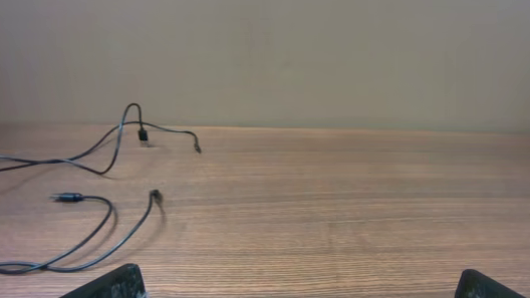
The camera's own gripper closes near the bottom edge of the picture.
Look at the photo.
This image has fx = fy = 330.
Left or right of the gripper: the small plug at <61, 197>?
left
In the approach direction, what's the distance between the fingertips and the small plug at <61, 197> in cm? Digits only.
26.6
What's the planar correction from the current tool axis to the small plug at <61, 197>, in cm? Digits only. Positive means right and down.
[-29.6, 13.2]
